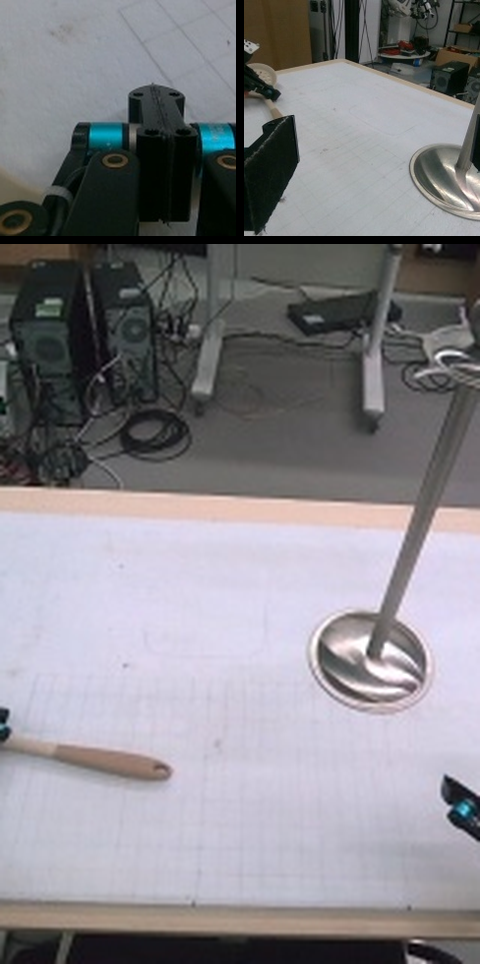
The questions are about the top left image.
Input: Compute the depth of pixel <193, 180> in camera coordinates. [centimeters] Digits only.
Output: 7.7
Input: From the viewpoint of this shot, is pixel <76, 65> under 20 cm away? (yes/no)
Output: yes
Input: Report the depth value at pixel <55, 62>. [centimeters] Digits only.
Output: 13.6
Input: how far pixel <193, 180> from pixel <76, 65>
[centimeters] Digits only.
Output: 7.8
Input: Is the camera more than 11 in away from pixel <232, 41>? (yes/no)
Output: no
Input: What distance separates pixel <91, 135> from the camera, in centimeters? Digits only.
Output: 8.1
